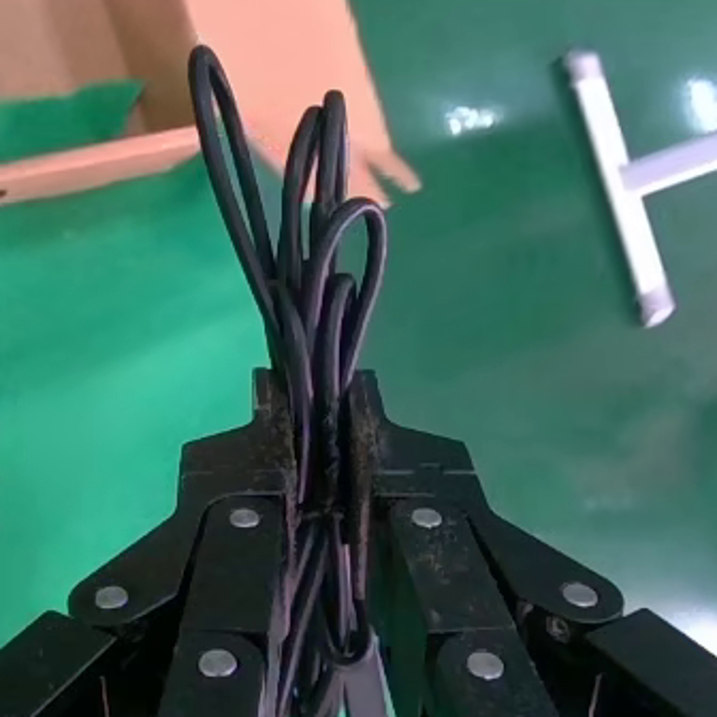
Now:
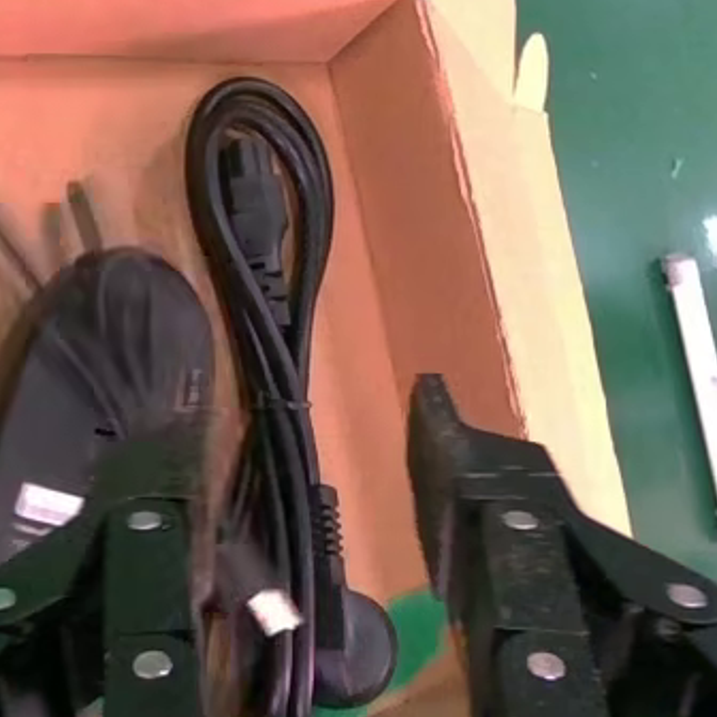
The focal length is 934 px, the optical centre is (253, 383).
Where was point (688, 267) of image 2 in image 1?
[590, 61]
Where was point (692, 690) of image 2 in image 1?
on the gripper
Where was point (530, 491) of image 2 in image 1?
on the gripper
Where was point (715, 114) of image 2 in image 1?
out of view
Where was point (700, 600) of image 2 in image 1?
on the gripper
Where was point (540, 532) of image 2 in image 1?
on the gripper
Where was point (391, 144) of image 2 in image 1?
out of view
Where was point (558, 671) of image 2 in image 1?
on the gripper
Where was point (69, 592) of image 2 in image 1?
on the gripper
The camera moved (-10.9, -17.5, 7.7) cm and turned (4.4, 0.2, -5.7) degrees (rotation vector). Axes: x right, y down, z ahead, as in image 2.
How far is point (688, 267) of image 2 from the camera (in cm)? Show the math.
In image 1: (590, 61)
Lens distortion: small
Without the rotation = (590, 61) rotated by (-4.4, -0.2, 5.7) degrees = (605, 173)
Parallax in y = 173 - 267 = -94 px
Pixels from centre = 173 - 383 = -210 px
Depth = (focal length · move down - pixels from centre · move ahead) / parallax = (934 · (-17.5) - (-210) · 7.7) / (-94) = (-16345 - (-1617)) / (-94) = -14728 / (-94) = 156.7 cm
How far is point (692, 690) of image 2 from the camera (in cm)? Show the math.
In image 1: it moves with the camera, so can't triangulate
Depth ≈ 9.0 cm
